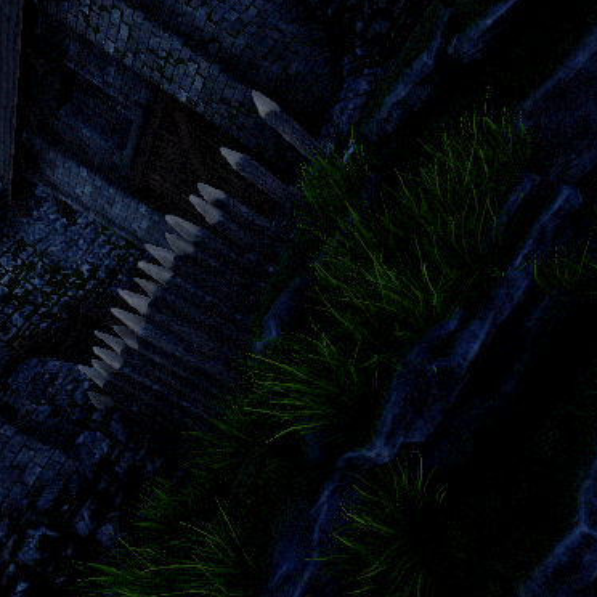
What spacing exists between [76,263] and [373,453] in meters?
22.2

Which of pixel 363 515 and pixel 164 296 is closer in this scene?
pixel 363 515

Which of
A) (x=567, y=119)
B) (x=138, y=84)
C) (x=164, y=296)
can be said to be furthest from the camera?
(x=138, y=84)

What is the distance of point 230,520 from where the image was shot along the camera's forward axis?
4220mm

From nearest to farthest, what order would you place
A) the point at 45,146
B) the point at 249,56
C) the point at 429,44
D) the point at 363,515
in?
the point at 363,515 < the point at 429,44 < the point at 249,56 < the point at 45,146

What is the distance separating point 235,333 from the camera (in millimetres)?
7062

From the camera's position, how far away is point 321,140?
9638 millimetres

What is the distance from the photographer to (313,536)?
3.77 meters

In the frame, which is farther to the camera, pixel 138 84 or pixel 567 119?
pixel 138 84

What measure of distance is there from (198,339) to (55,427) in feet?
7.97

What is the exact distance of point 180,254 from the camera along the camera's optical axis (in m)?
7.07

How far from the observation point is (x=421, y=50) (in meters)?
6.28

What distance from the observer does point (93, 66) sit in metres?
10.2

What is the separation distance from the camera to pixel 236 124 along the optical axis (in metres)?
9.96

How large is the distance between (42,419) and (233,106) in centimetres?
636

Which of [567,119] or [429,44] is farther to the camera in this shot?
[429,44]

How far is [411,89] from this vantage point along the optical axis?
6.41 meters

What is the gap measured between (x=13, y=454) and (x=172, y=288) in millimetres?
3008

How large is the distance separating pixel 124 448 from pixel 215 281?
2.75 m

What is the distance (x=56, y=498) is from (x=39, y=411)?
53.1 inches

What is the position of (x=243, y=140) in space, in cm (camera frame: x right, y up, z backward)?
(-111, 295, -1015)

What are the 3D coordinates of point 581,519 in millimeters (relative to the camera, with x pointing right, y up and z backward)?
(1643, -1301, -2979)

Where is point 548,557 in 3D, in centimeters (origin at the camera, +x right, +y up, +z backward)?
(145, -153, -295)
